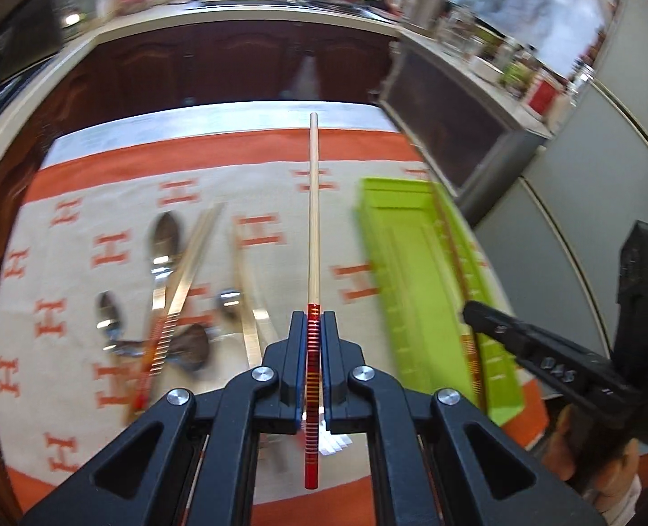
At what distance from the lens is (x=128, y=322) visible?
0.213 meters

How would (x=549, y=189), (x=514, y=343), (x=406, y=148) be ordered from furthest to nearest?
(x=549, y=189), (x=406, y=148), (x=514, y=343)

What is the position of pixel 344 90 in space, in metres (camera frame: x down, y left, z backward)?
(-0.683, -0.086, -0.950)

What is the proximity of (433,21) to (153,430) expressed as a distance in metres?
1.310

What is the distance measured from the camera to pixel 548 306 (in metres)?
0.516

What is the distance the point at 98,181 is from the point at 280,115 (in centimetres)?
31.2

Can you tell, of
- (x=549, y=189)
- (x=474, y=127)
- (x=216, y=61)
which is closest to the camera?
(x=549, y=189)

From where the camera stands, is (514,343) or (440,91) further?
(440,91)

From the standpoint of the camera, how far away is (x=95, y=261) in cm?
22.9

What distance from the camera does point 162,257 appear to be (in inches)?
9.48

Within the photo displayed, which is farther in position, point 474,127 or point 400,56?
point 400,56

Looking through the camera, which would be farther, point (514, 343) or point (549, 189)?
point (549, 189)

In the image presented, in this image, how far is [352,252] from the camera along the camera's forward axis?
12.12 inches

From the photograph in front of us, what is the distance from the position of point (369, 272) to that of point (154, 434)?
267 millimetres

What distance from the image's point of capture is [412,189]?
1.098 feet

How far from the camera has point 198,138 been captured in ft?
1.147

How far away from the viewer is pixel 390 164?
1.332 feet

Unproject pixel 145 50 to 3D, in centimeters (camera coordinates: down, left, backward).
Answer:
(-65.9, 56.1, -53.6)

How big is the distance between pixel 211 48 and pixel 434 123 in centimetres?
77.2

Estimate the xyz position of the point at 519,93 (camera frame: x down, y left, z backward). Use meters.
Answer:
(-0.513, -0.625, -0.585)

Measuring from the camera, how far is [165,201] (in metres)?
0.286

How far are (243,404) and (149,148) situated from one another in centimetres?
40.3

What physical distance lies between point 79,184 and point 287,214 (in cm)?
31.1
